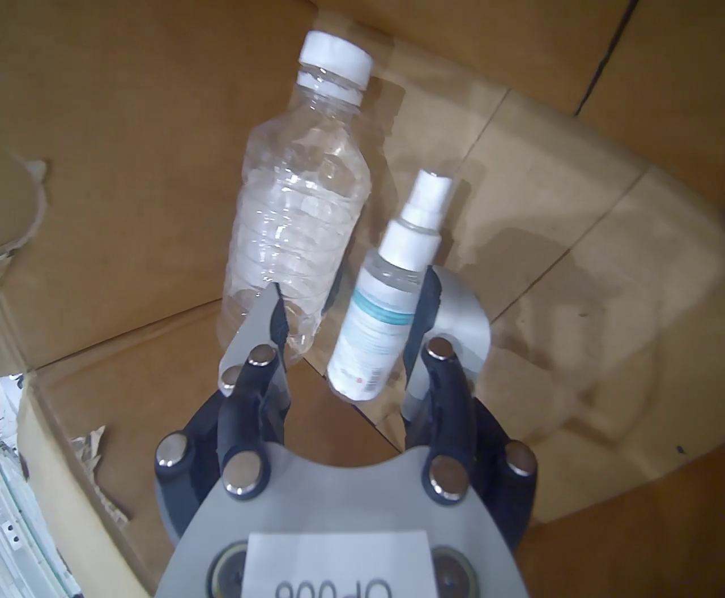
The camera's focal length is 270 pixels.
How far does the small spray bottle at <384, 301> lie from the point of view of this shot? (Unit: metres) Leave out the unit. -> 0.133
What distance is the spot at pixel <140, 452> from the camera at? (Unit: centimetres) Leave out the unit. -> 14.1
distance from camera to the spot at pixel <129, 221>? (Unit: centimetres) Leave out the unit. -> 13.8
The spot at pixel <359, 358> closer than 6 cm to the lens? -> no
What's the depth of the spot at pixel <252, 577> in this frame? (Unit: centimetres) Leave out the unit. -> 4.2
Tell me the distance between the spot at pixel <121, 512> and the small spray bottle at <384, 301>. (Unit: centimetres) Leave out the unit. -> 16.4
